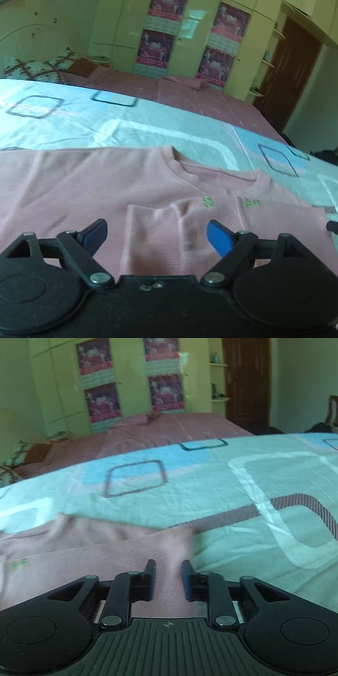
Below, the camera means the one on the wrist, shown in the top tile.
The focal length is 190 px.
viewer distance to the surface at column 113, row 58 = 79.6 inches
which nearer the pink sweater located at column 58, row 187 or the bedsheet located at column 136, row 125 = the pink sweater
the surface at column 186, row 44 or the surface at column 226, row 135 nearer camera = the surface at column 226, row 135
distance to the surface at column 252, row 91 minus distance to the surface at column 110, row 218 = 89.0 inches
